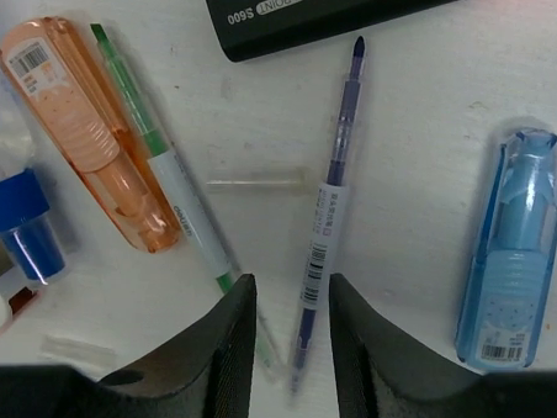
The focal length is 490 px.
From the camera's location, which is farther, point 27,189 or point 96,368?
point 96,368

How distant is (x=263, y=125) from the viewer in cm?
16.2

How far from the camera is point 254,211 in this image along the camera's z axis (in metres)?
0.174

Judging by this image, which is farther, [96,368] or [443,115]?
[96,368]

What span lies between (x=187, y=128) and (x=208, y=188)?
22 mm

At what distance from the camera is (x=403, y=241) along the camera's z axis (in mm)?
168

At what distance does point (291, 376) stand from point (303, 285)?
0.045 metres

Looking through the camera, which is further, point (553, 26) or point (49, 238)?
point (49, 238)

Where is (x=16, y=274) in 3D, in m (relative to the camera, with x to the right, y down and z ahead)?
(-0.098, 0.025, 0.185)

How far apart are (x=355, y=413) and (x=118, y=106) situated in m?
0.125

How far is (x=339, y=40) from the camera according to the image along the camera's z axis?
0.147 metres

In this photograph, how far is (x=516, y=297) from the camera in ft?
0.503

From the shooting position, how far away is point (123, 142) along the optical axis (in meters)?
0.163

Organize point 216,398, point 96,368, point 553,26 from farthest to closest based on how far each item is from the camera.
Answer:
point 96,368
point 553,26
point 216,398

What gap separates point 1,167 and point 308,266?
10.9 centimetres

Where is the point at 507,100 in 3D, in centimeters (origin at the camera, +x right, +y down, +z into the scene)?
(6.9, -3.3, 14.4)

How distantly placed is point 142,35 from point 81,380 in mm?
141

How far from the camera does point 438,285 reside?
0.563 ft

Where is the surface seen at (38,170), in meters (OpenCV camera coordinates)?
(-0.089, -0.014, 0.183)

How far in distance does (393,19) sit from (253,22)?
1.56 inches

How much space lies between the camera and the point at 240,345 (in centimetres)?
10.3

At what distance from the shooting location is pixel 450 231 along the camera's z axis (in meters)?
0.163

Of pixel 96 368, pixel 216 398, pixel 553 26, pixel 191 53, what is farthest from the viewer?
pixel 96 368
